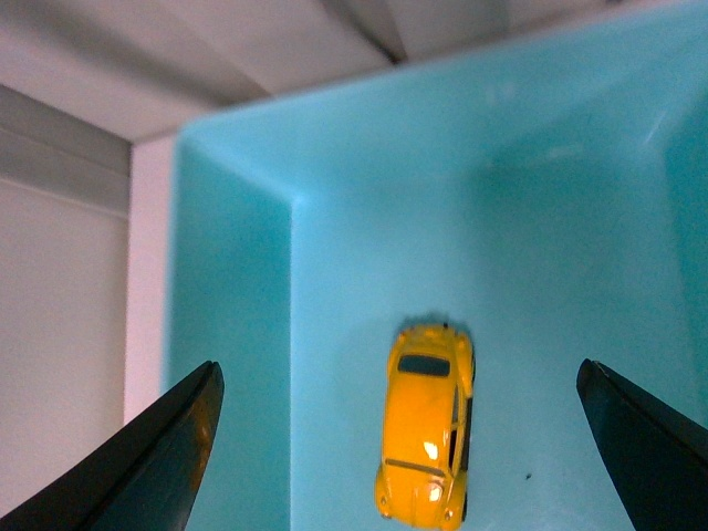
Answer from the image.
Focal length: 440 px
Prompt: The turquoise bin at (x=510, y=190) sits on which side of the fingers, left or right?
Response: right

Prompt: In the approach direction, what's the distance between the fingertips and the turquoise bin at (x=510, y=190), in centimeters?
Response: 16.6

